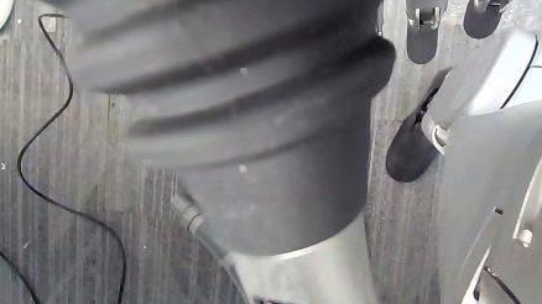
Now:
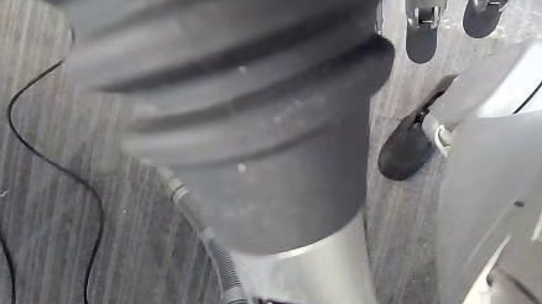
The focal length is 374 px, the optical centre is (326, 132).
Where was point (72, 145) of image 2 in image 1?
[84, 188]
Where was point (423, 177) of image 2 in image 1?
[433, 175]
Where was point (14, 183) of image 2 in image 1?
[34, 233]
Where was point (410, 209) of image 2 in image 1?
[424, 208]
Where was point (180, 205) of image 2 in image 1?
[197, 235]
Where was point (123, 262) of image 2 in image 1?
[150, 297]
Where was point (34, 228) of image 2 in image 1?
[59, 274]
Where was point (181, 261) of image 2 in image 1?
[206, 288]
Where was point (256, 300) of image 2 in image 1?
on the gripper
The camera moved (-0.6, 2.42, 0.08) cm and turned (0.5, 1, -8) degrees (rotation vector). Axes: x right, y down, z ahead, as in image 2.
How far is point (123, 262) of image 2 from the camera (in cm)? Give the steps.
Match in image 1: (150, 297)
Lens distortion: small
Corrected for the turn = (150, 297) rotated by (-0.5, -1, 8) degrees = (119, 275)
Disparity in y = 275 - 262 = 13 px
Pixels from centre = 275 - 132 = 143 px
Depth = (focal length * move down - pixels from centre * move ahead) / disparity = (374 * 2.42 - 143 * 0.08) / 13 = (905.08 - 11.44) / 13 = 893.64 / 13 = 68.7 cm
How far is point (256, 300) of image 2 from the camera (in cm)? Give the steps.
Match in image 1: it moves with the camera, so can't triangulate
Depth by eye: about 6.6 cm
